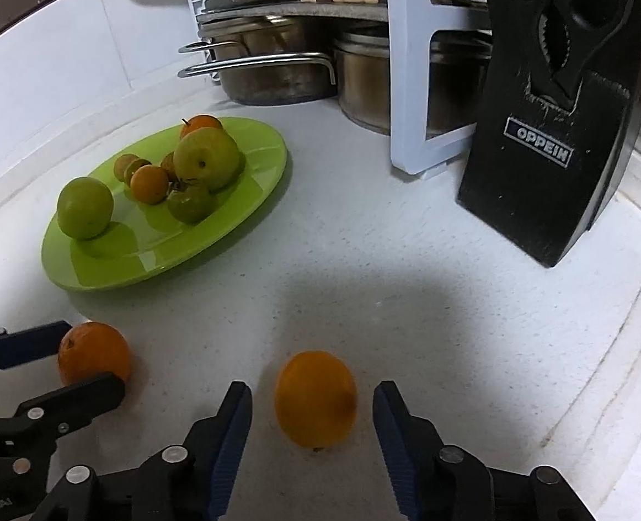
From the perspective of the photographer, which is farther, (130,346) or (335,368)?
(130,346)

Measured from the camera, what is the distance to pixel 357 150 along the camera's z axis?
27.6 centimetres

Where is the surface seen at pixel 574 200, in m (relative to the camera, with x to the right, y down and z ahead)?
(0.134, -0.036, 0.142)

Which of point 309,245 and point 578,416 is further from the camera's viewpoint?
point 309,245

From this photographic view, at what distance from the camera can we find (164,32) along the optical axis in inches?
15.20

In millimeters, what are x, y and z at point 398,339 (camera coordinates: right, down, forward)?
(37, 37, 156)

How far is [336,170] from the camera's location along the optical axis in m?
0.256

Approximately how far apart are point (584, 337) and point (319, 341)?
14.6 cm

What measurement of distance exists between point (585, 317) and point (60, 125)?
2.047 ft

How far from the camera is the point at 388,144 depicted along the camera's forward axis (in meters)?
0.281

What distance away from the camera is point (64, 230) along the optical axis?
0.209 m

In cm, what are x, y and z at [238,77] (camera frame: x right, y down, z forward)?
(-9.3, -21.5, 34.7)

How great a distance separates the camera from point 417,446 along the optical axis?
0.076 metres

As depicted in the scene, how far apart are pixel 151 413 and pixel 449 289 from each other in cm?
16.5

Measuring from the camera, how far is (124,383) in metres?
0.135

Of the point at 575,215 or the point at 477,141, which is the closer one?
the point at 575,215

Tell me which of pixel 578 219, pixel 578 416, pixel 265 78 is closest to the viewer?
pixel 578 416

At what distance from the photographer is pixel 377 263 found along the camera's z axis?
18.9 cm

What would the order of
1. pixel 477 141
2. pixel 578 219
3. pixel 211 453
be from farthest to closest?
pixel 477 141 > pixel 578 219 > pixel 211 453

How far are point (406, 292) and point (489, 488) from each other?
122 mm

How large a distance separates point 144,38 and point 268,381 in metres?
0.507

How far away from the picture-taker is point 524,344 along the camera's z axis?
0.475ft

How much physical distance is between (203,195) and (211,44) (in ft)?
0.754
